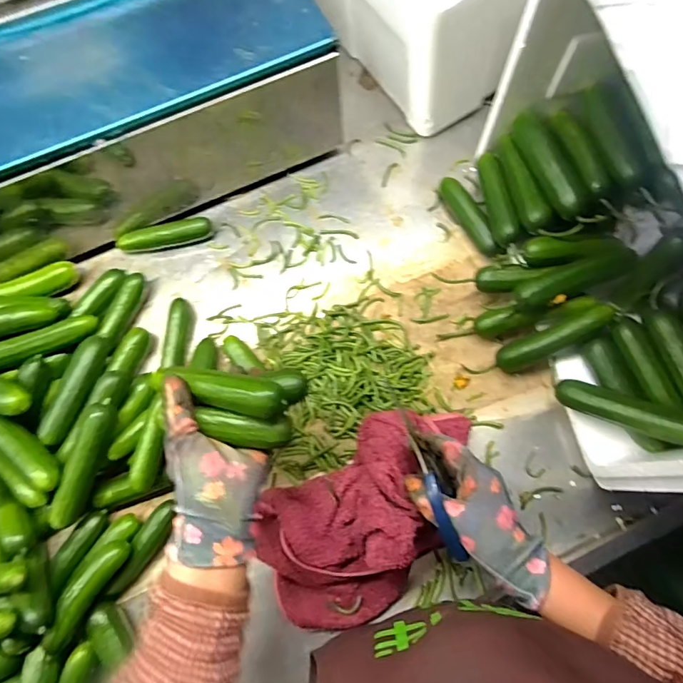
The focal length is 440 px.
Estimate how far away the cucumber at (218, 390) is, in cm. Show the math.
Edges: (166, 375), (286, 405)
Actual size ≈ 10.2 cm
Size in pixels = √((286 − 166)² + (405 − 375)²) = 124 px
Distance = focal length × actual size / size in pixels = 440 × 10.2 / 124 = 36.2 cm
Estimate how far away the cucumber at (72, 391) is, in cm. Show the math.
Edges: (100, 337), (44, 445)
Actual size ≈ 13.6 cm
Size in pixels = √((100 − 44)² + (445 − 337)²) = 122 px
Distance = focal length × actual size / size in pixels = 440 × 13.6 / 122 = 49.0 cm
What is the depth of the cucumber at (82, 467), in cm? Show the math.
Edges: (106, 403), (59, 530)
Actual size ≈ 13.9 cm
Size in pixels = √((106 − 59)² + (530 − 403)²) = 135 px
Distance = focal length × actual size / size in pixels = 440 × 13.9 / 135 = 45.3 cm
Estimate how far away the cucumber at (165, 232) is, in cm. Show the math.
Edges: (116, 247), (213, 226)
Actual size ≈ 13.2 cm
Size in pixels = √((213 − 116)² + (247 − 226)²) = 99 px
Distance = focal length × actual size / size in pixels = 440 × 13.2 / 99 = 58.7 cm
